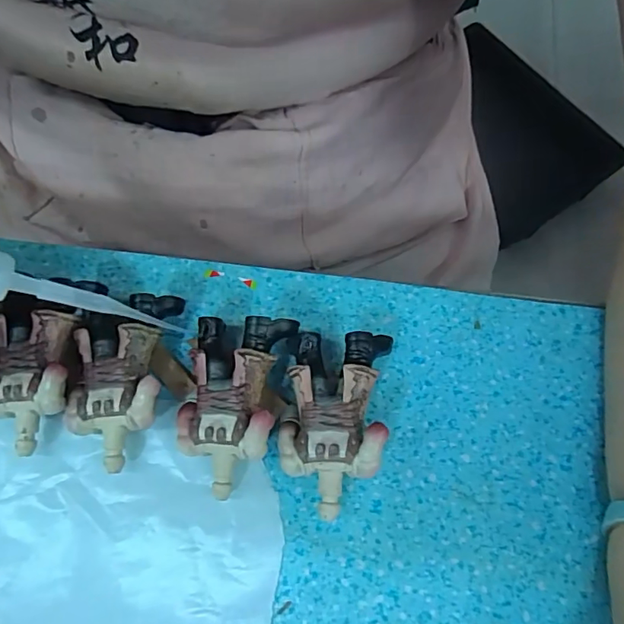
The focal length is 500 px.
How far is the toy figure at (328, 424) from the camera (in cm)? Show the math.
Edge pixels: (351, 332), (324, 519)
Real span ≈ 6.4 cm
Apparent span = sqrt((351 - 324)^2 + (519 - 332)^2) = 189 px
Distance = focal length * real span / apparent span = 500 * 6.4 / 189 = 16.9 cm
